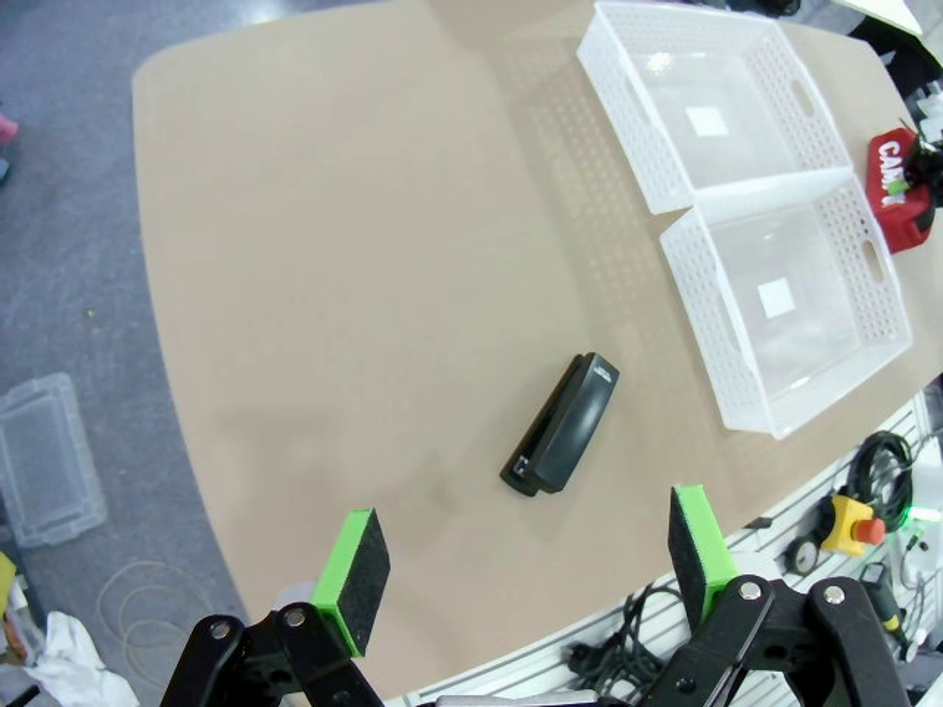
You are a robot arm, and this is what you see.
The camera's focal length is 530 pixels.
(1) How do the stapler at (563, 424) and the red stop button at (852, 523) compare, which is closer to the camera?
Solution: stapler
